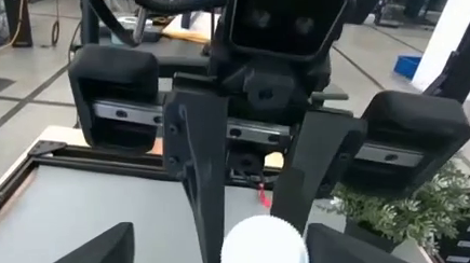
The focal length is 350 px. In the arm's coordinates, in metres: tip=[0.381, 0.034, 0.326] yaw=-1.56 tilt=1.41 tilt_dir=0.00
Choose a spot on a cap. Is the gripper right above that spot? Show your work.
Cap: at (262, 261)
Where the gripper would land: (222, 238)
Offset right in the picture ≈ 0.012 m
Offset up in the picture ≈ -0.008 m
Picture right, in the arm's axes = (cos(yaw), sin(yaw)) = (cos(-1.56), sin(-1.56)) = (0.011, -1.000)
Picture up, in the arm's axes = (-sin(yaw), cos(yaw)) = (1.000, 0.011)
Move = offset right * picture right + offset up * picture up = 0.012 * (0.011, -1.000) + (-0.008) * (1.000, 0.011) = (-0.008, -0.012) m
New position = tip + move = (0.381, 0.034) + (-0.008, -0.012) = (0.373, 0.022) m
Length of the move = sqrt((-0.008)^2 + (-0.012)^2) = 0.014 m
Lined up (within 0.02 m)? 0.014 < 0.02, so yes
